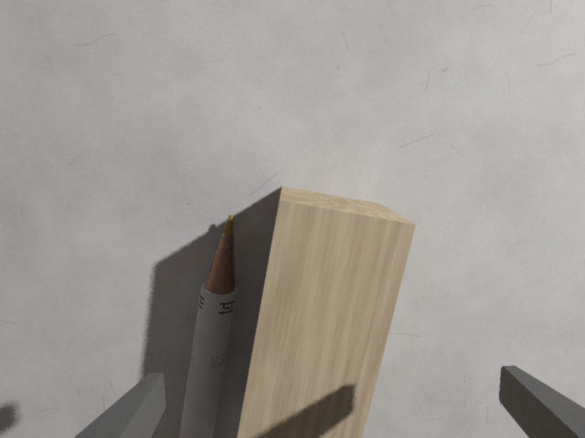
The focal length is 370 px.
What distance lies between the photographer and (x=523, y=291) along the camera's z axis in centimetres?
20.1

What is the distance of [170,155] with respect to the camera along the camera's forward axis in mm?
186

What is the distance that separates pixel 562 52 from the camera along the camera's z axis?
17.8cm

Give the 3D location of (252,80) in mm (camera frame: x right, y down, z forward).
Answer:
(-19, -68, 180)

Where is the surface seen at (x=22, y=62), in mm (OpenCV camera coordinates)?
(-130, -76, 178)

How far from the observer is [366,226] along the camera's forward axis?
13.8cm

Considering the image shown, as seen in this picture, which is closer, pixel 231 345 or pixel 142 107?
pixel 142 107

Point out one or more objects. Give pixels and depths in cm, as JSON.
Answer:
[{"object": "block", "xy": [324, 316], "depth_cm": 14.5}, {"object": "marker", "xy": [210, 341], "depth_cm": 18.5}]

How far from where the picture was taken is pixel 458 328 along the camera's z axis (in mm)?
205

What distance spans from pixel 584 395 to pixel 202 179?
0.818 ft

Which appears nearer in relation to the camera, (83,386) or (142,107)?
(142,107)

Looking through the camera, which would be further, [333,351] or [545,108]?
[545,108]

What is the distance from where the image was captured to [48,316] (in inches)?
7.95

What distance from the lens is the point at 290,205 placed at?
13.7 centimetres

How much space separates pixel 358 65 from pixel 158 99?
0.326 feet

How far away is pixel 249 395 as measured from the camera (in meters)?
0.151

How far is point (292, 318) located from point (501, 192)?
0.424 feet

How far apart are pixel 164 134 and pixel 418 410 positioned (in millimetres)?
208
